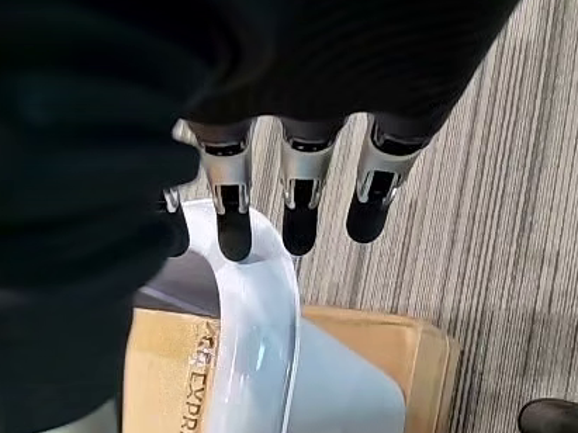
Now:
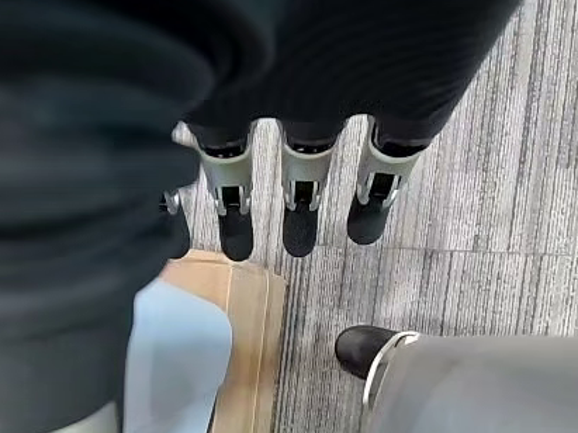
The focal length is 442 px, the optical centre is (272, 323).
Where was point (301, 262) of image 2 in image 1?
[479, 326]
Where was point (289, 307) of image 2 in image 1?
[462, 372]
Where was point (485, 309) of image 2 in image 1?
out of view
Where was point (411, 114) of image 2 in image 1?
on the gripper
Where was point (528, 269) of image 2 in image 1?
out of view
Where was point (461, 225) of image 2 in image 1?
out of view
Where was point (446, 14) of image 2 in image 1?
on the gripper
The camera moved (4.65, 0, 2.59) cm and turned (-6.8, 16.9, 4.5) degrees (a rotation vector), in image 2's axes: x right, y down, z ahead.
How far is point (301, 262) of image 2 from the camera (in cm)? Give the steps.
In image 1: (479, 326)
Lens distortion: small
With the camera's turn undone = (479, 326) rotated by (6.8, -16.9, -4.5) degrees = (334, 265)
Shift in x = 334 - 301 = 33 px
Pixels from centre = 334 - 272 = 62 px
Depth = (focal length · move right - pixels from centre · move ahead) / shift = (442 · 4.65 - 62 · 2.59) / 33 = (2055.3 - 160.58) / 33 = 1894.72 / 33 = 57.4 cm
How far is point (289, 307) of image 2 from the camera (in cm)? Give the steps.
In image 1: (462, 372)
Lens distortion: small
With the camera's turn undone = (462, 372) rotated by (6.8, -16.9, -4.5) degrees = (322, 308)
Shift in x = 322 - 289 = 33 px
Pixels from centre = 322 - 272 = 50 px
Depth = (focal length · move right - pixels from centre · move ahead) / shift = (442 · 4.65 - 50 · 2.59) / 33 = (2055.3 - 129.5) / 33 = 1925.8 / 33 = 58.4 cm
